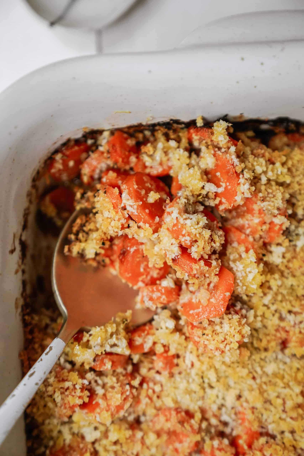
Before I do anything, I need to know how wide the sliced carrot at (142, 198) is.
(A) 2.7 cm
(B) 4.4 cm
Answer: (A) 2.7 cm
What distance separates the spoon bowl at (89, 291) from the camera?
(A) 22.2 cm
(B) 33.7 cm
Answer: (A) 22.2 cm
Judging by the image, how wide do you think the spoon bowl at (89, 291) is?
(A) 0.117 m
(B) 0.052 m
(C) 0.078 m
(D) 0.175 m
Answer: (B) 0.052 m
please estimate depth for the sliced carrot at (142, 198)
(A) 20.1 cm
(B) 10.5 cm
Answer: (A) 20.1 cm
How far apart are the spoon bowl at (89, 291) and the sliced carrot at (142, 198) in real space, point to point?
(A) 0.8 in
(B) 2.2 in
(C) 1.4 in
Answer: (B) 2.2 in
